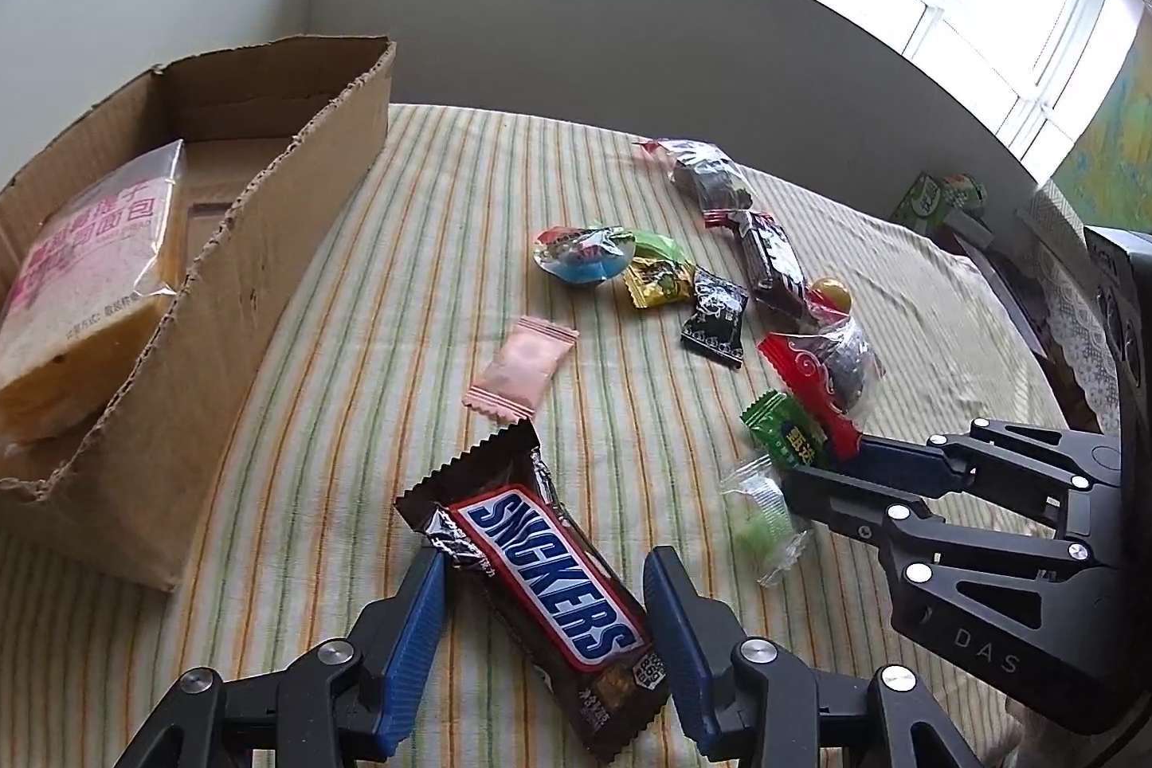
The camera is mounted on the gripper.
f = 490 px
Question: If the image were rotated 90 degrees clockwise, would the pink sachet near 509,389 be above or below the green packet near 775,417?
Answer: above

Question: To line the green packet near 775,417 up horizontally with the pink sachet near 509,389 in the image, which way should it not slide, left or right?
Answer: right

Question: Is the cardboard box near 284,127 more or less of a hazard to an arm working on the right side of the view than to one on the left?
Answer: less

